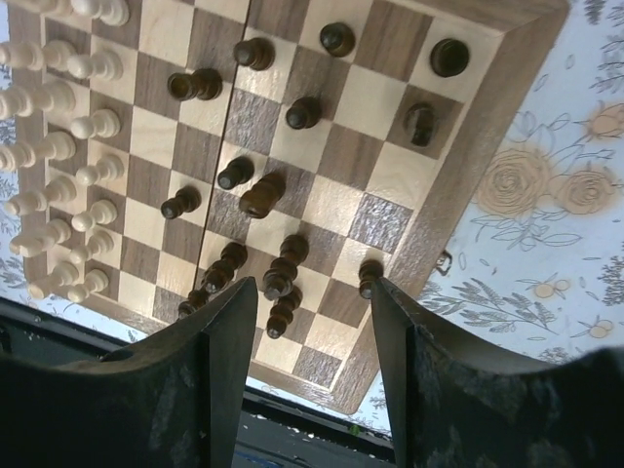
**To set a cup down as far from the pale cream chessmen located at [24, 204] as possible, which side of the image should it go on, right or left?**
right

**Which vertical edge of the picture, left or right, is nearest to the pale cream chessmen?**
left

